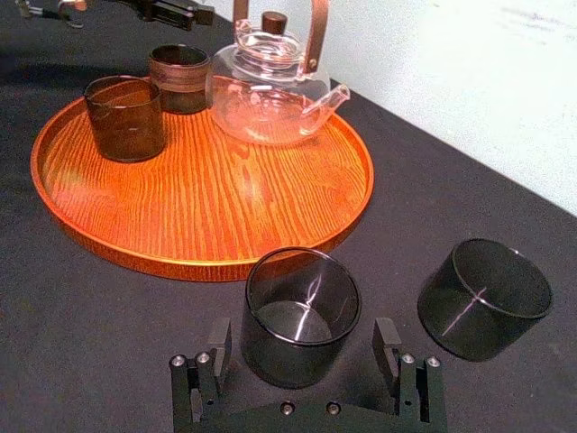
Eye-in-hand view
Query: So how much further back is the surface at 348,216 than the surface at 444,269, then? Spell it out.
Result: Eighty-nine millimetres.
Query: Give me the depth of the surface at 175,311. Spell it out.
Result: Two hundred thirty-nine millimetres.
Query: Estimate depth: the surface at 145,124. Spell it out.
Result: Three hundred twenty-four millimetres.
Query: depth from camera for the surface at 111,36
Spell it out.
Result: Five hundred seventy-nine millimetres.
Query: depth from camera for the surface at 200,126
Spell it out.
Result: Four hundred eight millimetres.
